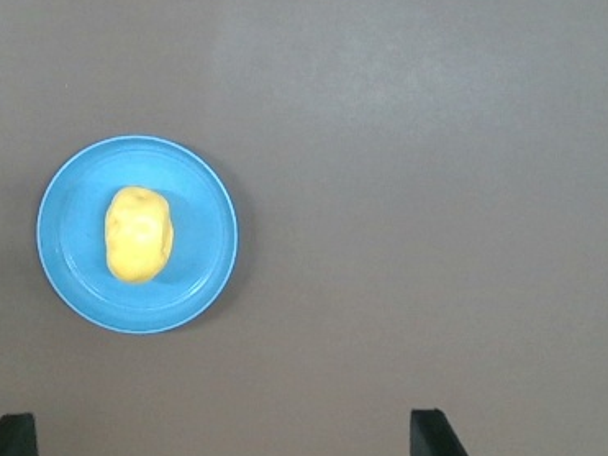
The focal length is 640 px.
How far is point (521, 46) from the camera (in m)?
0.62
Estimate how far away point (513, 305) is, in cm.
65.4
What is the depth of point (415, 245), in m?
0.65
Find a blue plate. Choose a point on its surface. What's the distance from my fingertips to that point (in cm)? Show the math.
Where the fingertips would meet: pixel (224, 422), depth ~ 16.4 cm
Blue plate: pixel (71, 222), depth ~ 63.6 cm
Ahead = object depth - fingertip depth = 63.6 - 16.4 = 47.2 cm
Right of the fingertips ~ -18.5 cm
Down from the fingertips ~ -2.9 cm
Total distance = sqrt(ahead**2 + right**2 + down**2) = sqrt(47.2**2 + (-18.5)**2 + (-2.9)**2) = 50.8 cm
